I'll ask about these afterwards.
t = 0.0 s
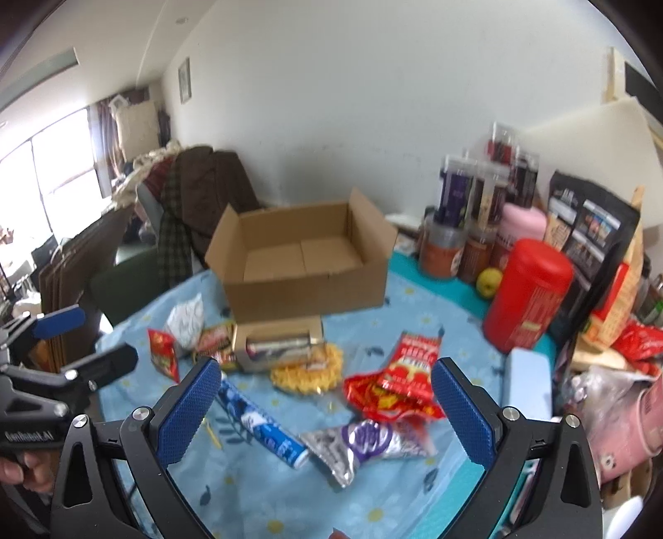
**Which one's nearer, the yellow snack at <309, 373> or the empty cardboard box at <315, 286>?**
The closer one is the yellow snack.

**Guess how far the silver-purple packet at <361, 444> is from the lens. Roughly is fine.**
It's 195 mm away.

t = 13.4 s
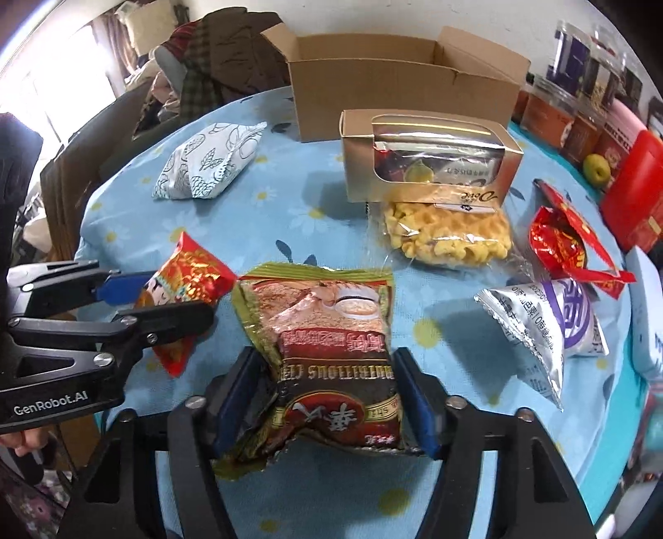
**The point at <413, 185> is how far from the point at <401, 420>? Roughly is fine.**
Straight line: 116 mm.

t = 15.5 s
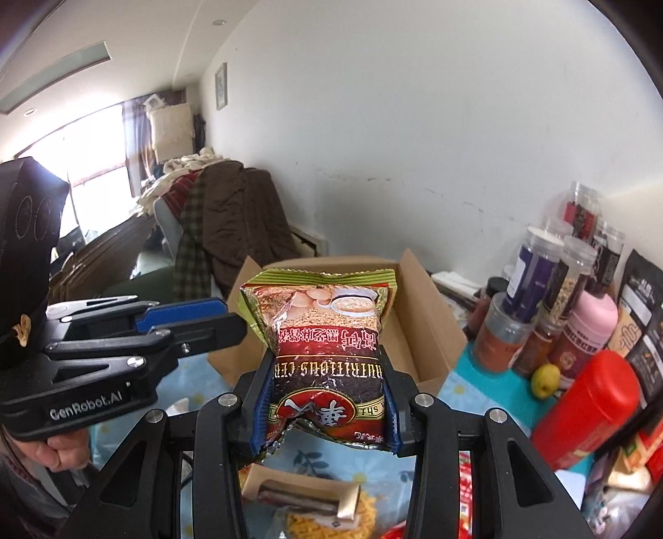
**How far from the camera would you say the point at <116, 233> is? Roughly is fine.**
801 mm from the camera.

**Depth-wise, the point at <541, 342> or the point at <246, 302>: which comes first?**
The point at <246, 302>, I think.

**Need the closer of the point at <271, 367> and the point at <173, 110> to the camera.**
Should be the point at <271, 367>.

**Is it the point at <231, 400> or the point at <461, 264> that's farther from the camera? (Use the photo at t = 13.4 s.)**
The point at <461, 264> is the more distant one.

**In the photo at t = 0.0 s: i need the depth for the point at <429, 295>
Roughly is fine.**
The camera is 410 mm from the point at <429, 295>.

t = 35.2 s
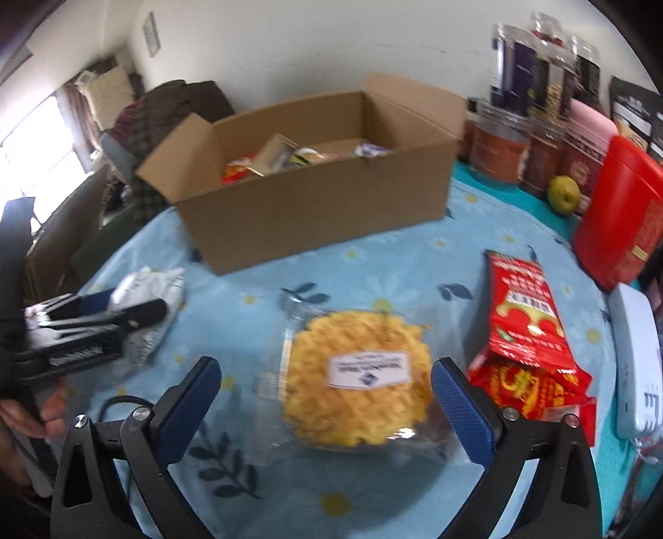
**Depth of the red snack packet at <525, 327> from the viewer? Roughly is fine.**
108 mm, roughly.

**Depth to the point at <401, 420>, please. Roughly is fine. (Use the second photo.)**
It's about 78 mm away.

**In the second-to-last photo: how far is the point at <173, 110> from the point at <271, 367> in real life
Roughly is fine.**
It's about 3171 mm.

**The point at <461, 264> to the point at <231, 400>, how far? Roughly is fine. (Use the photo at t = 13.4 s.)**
About 129 mm.

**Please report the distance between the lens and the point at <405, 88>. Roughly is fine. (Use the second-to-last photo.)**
Estimated at 469 mm.

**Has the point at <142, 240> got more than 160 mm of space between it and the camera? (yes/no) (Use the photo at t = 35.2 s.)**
Yes

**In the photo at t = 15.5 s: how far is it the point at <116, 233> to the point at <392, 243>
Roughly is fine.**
That's roughly 1099 mm.

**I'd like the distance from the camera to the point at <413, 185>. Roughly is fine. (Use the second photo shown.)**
Estimated at 129 mm.

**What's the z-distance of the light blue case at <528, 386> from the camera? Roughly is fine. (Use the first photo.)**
It's about 223 mm away.

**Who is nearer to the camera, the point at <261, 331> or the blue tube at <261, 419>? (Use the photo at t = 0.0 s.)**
The blue tube at <261, 419> is nearer.

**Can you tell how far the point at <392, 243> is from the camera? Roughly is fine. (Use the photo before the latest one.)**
About 711 mm.

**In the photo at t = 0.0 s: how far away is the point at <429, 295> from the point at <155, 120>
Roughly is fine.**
My estimate is 3200 mm.

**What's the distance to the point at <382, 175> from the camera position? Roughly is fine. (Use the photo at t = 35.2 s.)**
Close to 176 mm.

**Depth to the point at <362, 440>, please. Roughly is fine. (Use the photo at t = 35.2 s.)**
Estimated at 106 mm.

